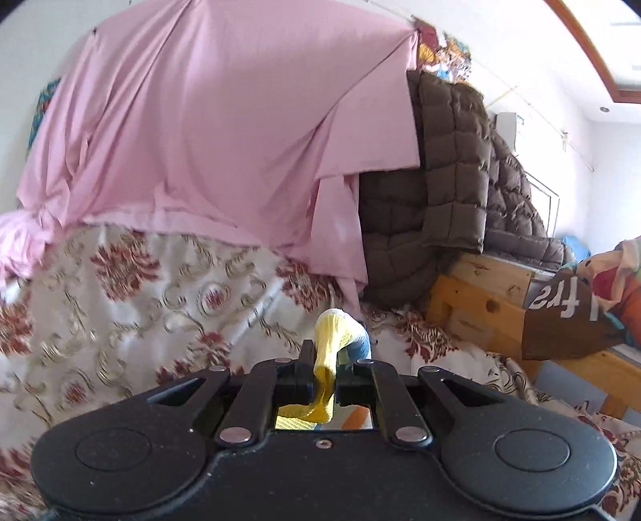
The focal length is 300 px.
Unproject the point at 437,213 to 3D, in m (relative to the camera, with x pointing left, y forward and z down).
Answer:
(-0.236, 0.586, -0.133)

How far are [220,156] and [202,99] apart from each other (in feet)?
0.672

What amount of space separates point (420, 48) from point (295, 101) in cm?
68.1

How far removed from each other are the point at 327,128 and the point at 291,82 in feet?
0.753

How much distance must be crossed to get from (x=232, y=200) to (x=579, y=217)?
263.3cm

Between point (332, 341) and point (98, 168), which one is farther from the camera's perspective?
point (98, 168)

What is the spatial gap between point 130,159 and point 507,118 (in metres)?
1.674

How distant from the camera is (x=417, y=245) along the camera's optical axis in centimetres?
64.6

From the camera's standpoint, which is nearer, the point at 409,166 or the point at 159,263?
the point at 159,263

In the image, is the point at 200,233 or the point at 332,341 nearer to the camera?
the point at 332,341

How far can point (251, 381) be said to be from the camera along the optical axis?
8.6cm

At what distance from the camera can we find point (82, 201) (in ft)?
2.068

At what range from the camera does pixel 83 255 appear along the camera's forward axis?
46.6 cm

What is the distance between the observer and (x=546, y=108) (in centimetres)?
139.9

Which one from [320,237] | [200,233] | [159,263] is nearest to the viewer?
[159,263]

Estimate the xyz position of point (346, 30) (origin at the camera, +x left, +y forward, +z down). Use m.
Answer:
(-0.085, 0.879, -0.964)

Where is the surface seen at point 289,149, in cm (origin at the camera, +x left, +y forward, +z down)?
(11.4, 89.5, -40.5)

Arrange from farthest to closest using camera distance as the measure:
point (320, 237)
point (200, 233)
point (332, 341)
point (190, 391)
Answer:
point (320, 237) > point (200, 233) > point (332, 341) > point (190, 391)

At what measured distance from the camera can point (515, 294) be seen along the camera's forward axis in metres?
0.493

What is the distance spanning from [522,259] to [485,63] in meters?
1.333

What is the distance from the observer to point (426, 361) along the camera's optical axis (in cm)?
47.1

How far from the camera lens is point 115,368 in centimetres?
34.2

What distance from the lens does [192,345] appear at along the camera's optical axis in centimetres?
42.5
